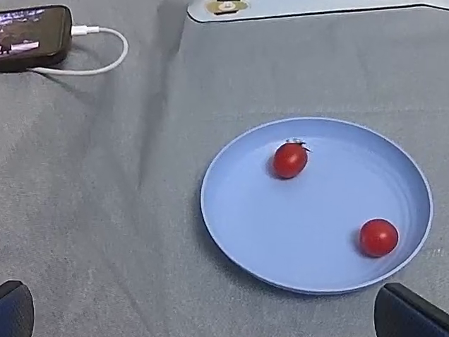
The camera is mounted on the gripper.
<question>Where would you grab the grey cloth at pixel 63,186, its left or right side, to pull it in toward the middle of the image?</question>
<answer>right</answer>
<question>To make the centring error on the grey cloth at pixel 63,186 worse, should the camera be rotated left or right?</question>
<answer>right</answer>
